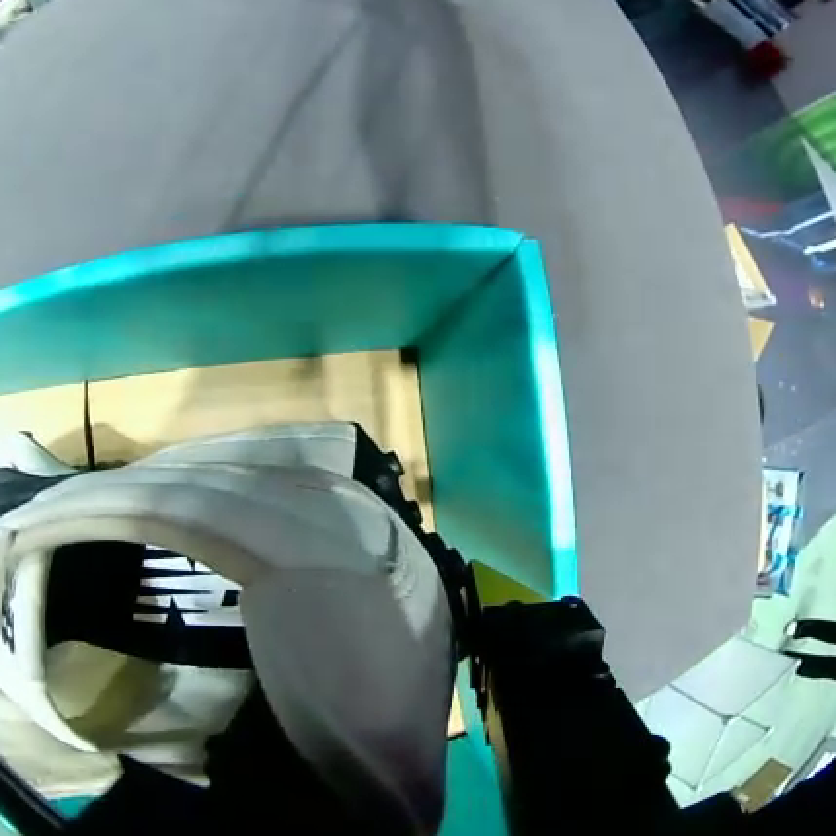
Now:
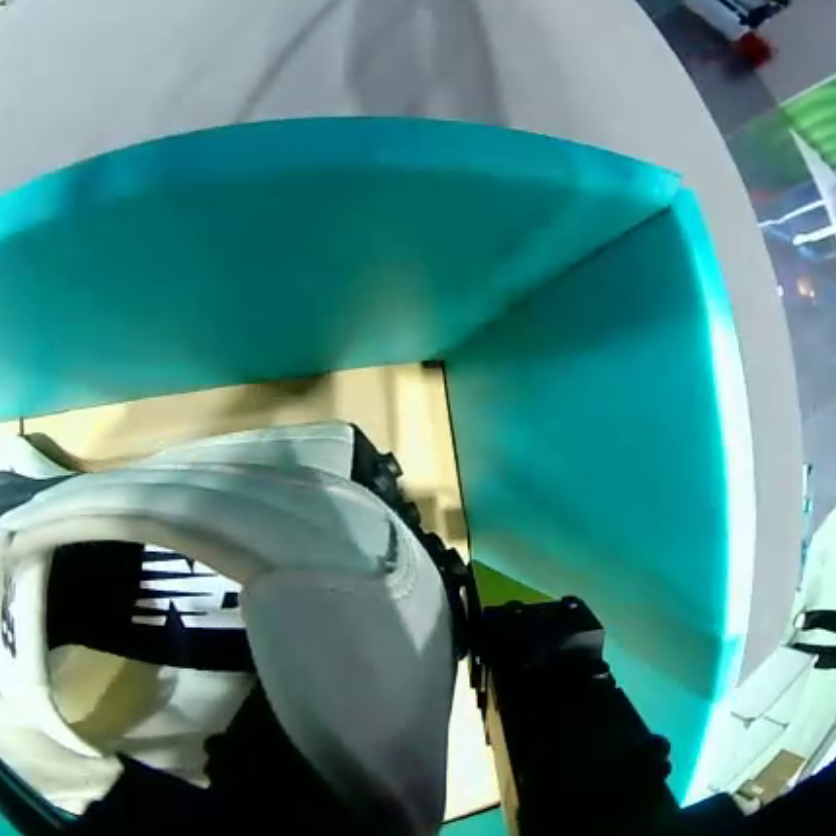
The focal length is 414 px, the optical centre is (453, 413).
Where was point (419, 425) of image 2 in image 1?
[396, 405]
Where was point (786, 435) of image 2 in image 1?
[747, 438]
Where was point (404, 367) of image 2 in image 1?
[385, 355]
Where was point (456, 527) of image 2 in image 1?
[424, 484]
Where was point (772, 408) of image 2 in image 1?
[732, 412]
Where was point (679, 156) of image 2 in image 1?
[654, 181]
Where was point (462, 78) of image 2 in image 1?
[454, 118]
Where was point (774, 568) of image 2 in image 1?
[733, 561]
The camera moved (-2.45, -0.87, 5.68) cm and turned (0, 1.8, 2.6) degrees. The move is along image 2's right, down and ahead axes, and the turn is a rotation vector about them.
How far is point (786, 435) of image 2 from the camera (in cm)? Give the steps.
In image 1: (747, 438)
Lens distortion: too large to triangulate
Estimated depth ≈ 29.7 cm
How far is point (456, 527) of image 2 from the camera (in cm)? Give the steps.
In image 1: (424, 484)
Lens distortion: small
Corrected for the turn = (424, 484) rotated by (0, -1.8, -2.6) degrees = (414, 486)
Disparity in x = 414 - 456 = -42 px
Pixels from centre = 414 - 453 = -39 px
Depth = (focal length * move right - pixels from centre * move ahead) / disparity = (414 * (-2.45) - (-39) * 5.68) / (-42) = (-1014.3 - (-221.52)) / (-42) = -792.78 / (-42) = 18.9 cm
